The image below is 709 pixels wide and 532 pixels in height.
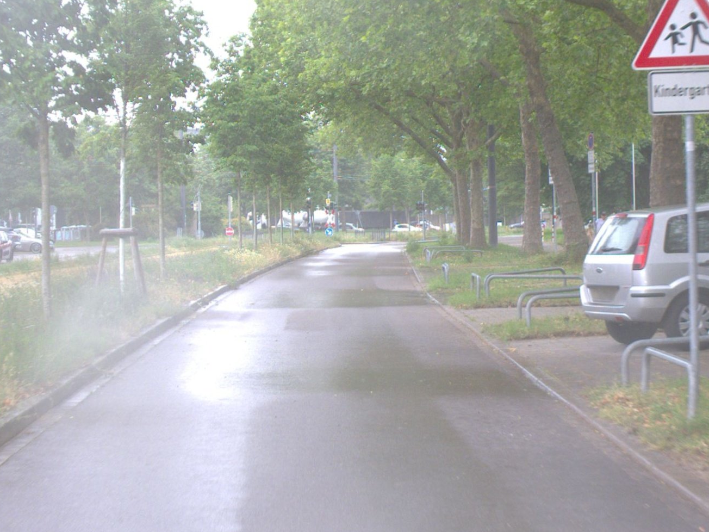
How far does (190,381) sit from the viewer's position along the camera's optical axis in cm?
1728

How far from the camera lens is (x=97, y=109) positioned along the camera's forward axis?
68.4 feet

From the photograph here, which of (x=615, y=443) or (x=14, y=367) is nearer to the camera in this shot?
(x=615, y=443)

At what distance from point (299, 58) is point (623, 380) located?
5120cm

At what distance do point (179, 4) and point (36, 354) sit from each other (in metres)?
20.4

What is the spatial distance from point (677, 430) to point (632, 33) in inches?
119

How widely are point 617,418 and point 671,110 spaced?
2.34 metres

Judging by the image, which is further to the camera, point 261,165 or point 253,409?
point 261,165

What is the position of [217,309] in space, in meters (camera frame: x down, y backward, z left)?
(0.70, -30.30, 2.22)

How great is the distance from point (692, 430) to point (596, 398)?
310cm

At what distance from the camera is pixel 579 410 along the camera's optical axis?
15202 millimetres

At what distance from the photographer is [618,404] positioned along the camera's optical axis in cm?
1476

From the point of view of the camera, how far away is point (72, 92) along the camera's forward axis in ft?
72.8

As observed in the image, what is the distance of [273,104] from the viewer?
190 feet

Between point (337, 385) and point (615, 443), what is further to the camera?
point (337, 385)

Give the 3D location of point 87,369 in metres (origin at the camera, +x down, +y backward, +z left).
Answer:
(0.93, -16.98, 2.44)

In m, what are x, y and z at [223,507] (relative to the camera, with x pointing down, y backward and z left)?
(1.29, -10.07, 0.71)

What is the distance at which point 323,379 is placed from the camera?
1779cm

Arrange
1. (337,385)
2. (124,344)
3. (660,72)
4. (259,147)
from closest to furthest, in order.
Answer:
(660,72) < (337,385) < (124,344) < (259,147)

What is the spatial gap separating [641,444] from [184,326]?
512 inches

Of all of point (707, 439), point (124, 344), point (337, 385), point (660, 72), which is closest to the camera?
point (707, 439)

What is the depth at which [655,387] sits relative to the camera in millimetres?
15224

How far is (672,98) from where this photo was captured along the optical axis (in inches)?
548
